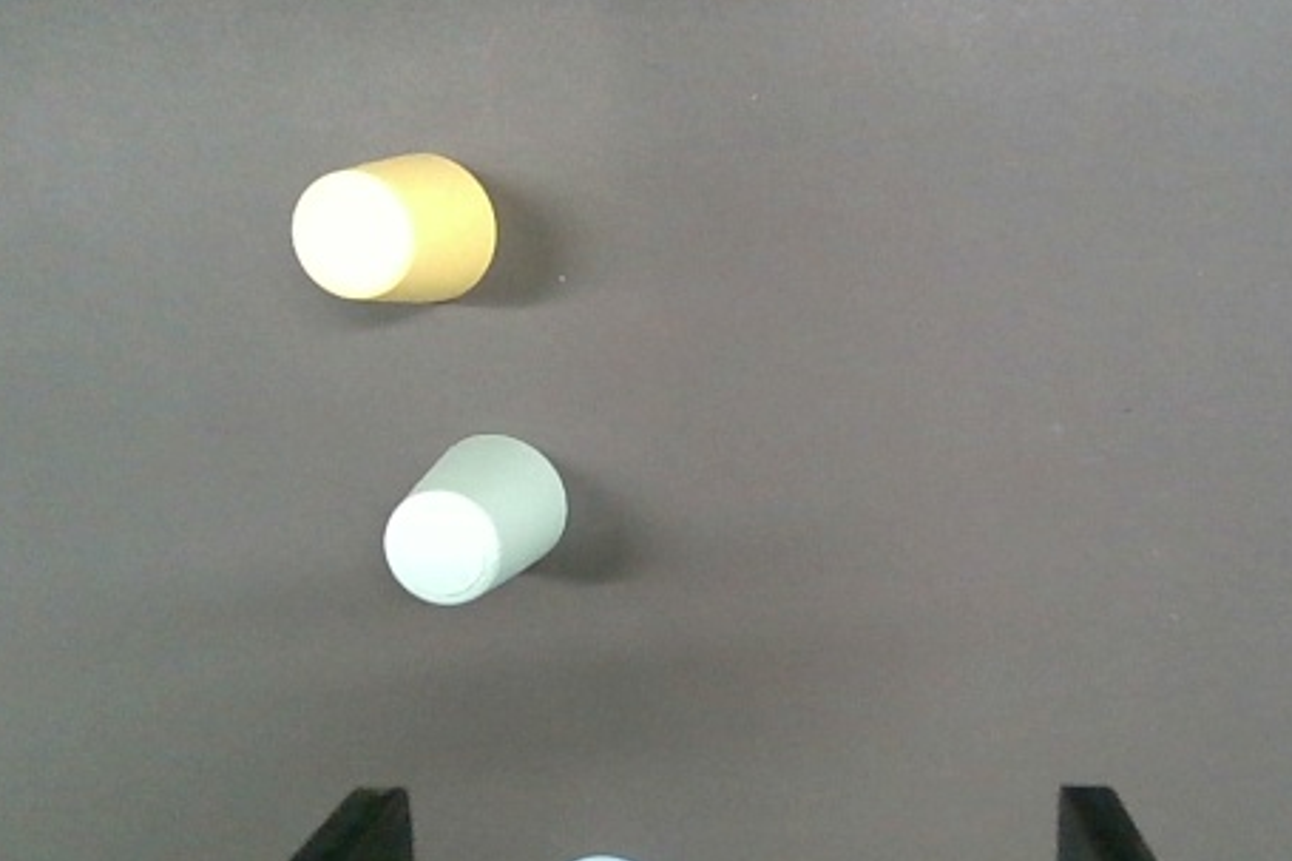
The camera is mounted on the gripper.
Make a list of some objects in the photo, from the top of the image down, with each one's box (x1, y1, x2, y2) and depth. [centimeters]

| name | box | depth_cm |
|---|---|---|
| yellow cylinder | [292, 153, 497, 304] | 49.4 |
| pale green cylinder | [383, 435, 568, 605] | 52.4 |

